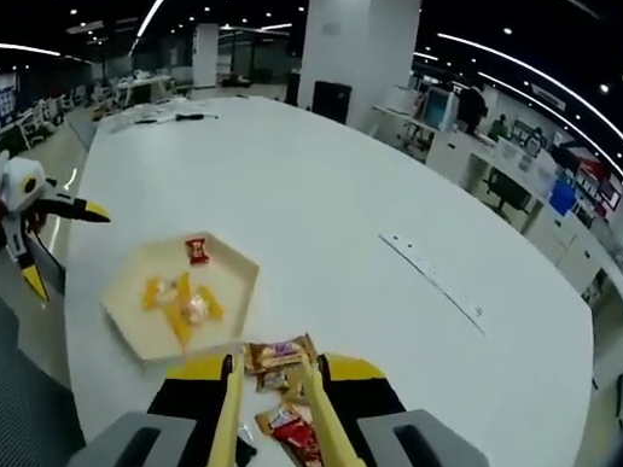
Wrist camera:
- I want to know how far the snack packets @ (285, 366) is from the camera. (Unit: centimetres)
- 25.8 centimetres
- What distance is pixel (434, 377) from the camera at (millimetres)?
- 282 millimetres
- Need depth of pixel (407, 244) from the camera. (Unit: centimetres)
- 50.9 centimetres
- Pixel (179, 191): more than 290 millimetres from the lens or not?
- yes
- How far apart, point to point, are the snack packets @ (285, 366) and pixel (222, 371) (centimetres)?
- 20.3 centimetres
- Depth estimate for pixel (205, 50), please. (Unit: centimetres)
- 429.1 centimetres
